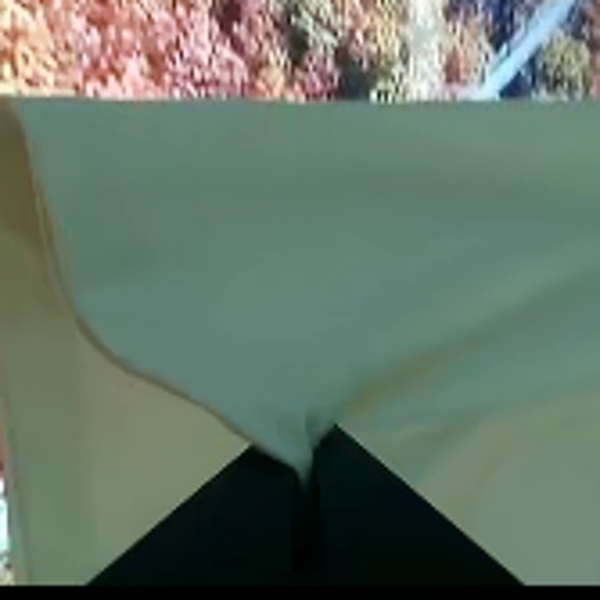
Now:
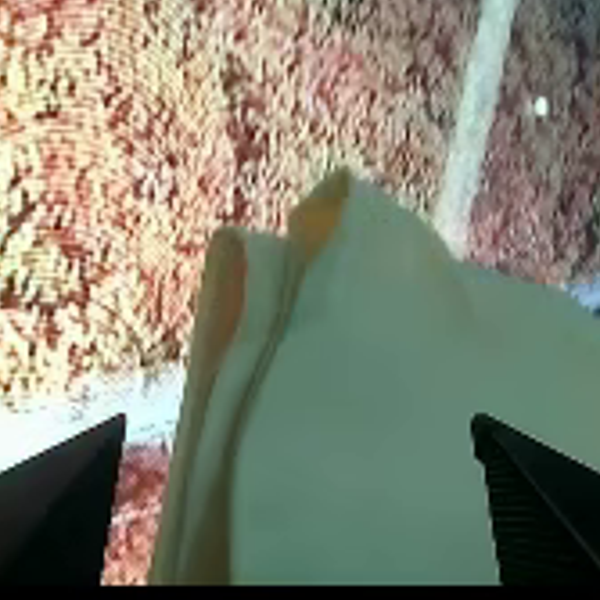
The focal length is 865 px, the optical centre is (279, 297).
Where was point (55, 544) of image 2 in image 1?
on the gripper
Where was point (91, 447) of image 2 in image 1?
on the gripper
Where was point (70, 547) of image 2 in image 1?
on the gripper
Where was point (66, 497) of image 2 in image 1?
on the gripper
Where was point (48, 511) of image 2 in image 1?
on the gripper
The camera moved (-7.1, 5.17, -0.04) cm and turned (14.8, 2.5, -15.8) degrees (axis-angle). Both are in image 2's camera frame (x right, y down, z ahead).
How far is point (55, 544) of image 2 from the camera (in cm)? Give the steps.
Match in image 1: it moves with the camera, so can't triangulate
Estimated depth ≈ 12.3 cm
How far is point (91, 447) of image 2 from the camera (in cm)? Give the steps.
Match in image 1: it moves with the camera, so can't triangulate
Estimated depth ≈ 14.3 cm
